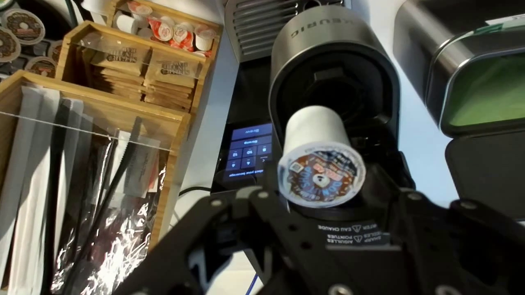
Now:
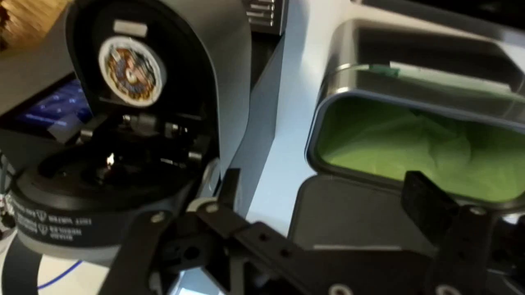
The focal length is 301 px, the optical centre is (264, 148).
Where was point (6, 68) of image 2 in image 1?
[186, 147]
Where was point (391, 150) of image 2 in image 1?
[503, 95]
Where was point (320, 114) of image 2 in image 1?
[449, 89]
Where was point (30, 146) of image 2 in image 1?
hidden
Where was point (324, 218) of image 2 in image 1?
[483, 172]
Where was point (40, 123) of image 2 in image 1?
[245, 177]
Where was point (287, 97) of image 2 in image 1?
hidden
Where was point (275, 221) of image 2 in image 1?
hidden
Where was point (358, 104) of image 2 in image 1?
hidden
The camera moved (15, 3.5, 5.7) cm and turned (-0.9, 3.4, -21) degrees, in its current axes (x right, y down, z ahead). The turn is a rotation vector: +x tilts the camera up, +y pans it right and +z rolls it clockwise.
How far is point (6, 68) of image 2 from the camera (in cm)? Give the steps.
Match in image 1: (186, 147)
Lens distortion: small
With the camera's turn undone = (186, 147) rotated by (0.9, -3.4, 21) degrees = (173, 111)
Disparity in x = 173 - 6 = 167 px
Pixels from centre = 173 - 264 = -91 px
Depth = (focal length * move right - pixels from centre * move ahead) / disparity = (301 * 15 - (-91) * 5.7) / 167 = (4515 - (-518.7)) / 167 = 5033.7 / 167 = 30.1 cm
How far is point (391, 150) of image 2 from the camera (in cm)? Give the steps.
Match in image 1: (503, 95)
Lens distortion: small
With the camera's turn undone = (503, 95) rotated by (0.9, -3.4, 21) degrees = (479, 175)
Disparity in x = 479 - 391 = 88 px
Pixels from centre = 479 - 264 = 215 px
Depth = (focal length * move right - pixels from centre * move ahead) / disparity = (301 * 15 - 215 * 5.7) / 88 = (4515 - 1225.5) / 88 = 3289.5 / 88 = 37.4 cm
